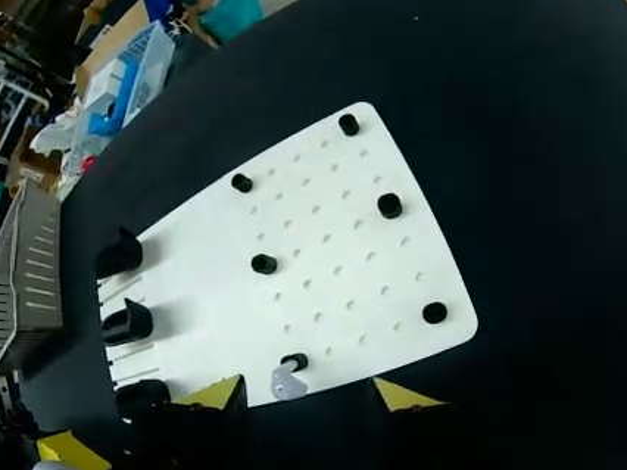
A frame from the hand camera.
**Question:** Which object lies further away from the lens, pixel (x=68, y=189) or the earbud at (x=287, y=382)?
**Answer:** Pixel (x=68, y=189)

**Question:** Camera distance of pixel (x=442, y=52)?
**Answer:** Approximately 189mm

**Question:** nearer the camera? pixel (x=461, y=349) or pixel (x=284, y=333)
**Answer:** Pixel (x=461, y=349)

